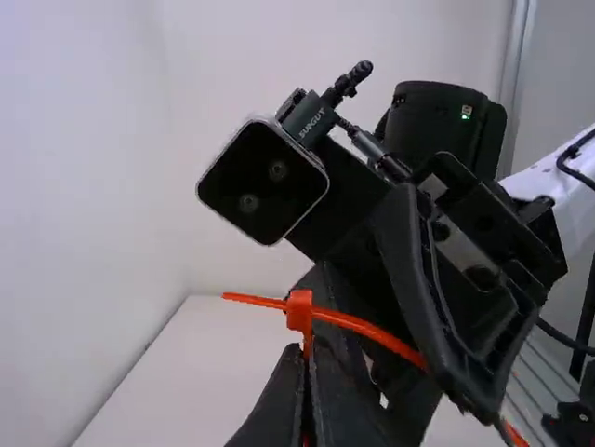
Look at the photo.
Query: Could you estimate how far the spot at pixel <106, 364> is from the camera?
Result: The distance from the camera to the spot at pixel <106, 364> is 0.630 m.
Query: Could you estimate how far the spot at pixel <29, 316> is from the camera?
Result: The distance from the camera to the spot at pixel <29, 316> is 0.464 m.
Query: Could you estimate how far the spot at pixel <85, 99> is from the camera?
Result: The distance from the camera to the spot at pixel <85, 99> is 0.575 m.
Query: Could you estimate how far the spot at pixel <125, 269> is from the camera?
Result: The distance from the camera to the spot at pixel <125, 269> is 0.694 m.
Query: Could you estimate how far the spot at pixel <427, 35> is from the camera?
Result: The distance from the camera to the spot at pixel <427, 35> is 0.813 m.
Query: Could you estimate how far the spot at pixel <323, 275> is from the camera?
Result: The distance from the camera to the spot at pixel <323, 275> is 0.140 m.
